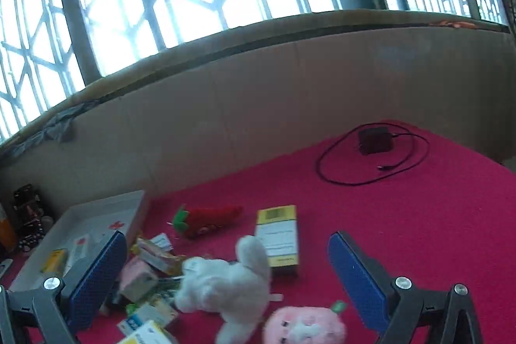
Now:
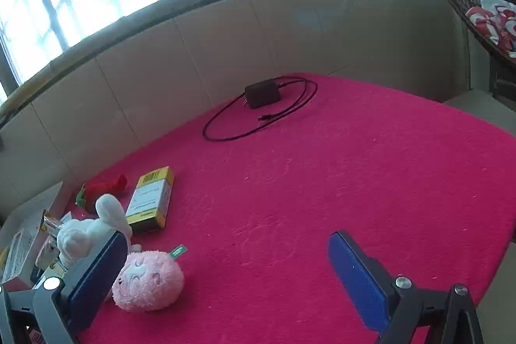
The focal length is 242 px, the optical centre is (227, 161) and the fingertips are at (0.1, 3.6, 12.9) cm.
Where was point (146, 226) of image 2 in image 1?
[280, 272]
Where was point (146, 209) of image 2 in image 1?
[283, 254]
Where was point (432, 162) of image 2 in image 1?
out of view
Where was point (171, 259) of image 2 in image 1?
[337, 317]
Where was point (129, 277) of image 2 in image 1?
[299, 338]
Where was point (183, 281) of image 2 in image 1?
[344, 340]
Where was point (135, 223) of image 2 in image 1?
[273, 267]
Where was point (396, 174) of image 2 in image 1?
[496, 244]
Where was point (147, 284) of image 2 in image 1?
out of view
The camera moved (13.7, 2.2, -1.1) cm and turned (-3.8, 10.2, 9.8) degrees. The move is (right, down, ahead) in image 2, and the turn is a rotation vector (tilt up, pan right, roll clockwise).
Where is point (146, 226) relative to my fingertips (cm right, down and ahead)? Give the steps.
Same point in image 1: (280, 272)
Lens distortion: too large to triangulate
Depth ≈ 28.6 cm
Right of the camera ≈ -10.3 cm
Down from the camera ≈ 8.3 cm
From the fingertips = (right, down, depth) - fingertips = (-10.3, 8.3, 28.6) - (0.1, 3.6, 12.9) = (-10.4, 4.7, 15.7) cm
Between the fingers? no
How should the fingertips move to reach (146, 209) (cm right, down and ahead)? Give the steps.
Same point in image 1: (283, 254)
Lens distortion: too large to triangulate
Depth ≈ 29.6 cm
Right of the camera ≈ -10.6 cm
Down from the camera ≈ 6.2 cm
From the fingertips = (right, down, depth) - fingertips = (-10.6, 6.2, 29.6) - (0.1, 3.6, 12.9) = (-10.7, 2.6, 16.7) cm
Between the fingers? no
